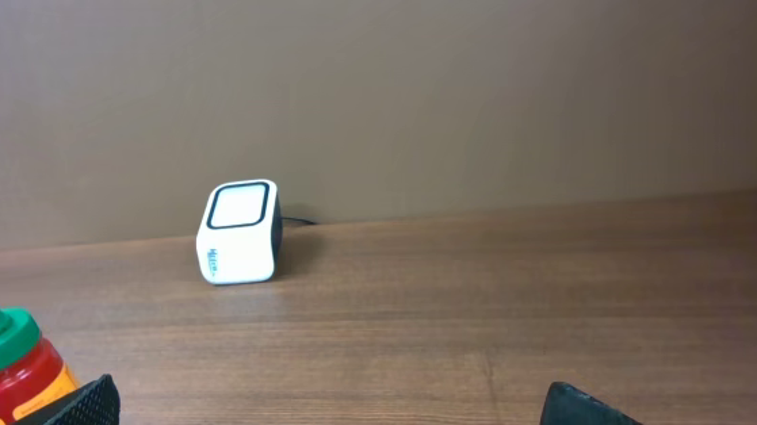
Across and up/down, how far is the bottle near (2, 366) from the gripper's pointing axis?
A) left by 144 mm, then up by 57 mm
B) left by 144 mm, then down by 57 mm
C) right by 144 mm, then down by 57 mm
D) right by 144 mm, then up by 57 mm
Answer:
B)
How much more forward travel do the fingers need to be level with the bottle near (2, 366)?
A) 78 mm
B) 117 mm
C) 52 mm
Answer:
A)
